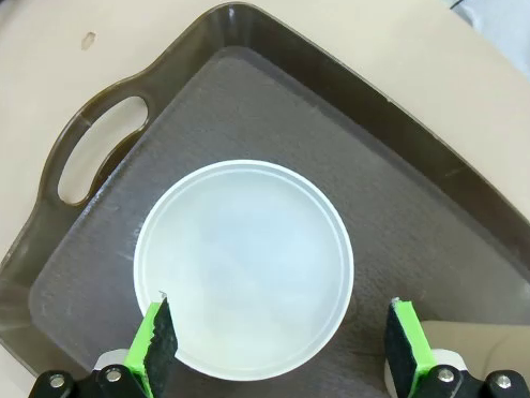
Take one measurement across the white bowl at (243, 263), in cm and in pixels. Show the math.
Real size ≈ 11.6 cm
Edge pixels: (177, 181), (313, 357)
Size in pixels = √((313 - 177)² + (357 - 181)²) = 222 px
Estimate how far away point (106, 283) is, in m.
0.232
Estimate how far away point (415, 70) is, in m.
0.291
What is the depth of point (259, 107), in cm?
26.5
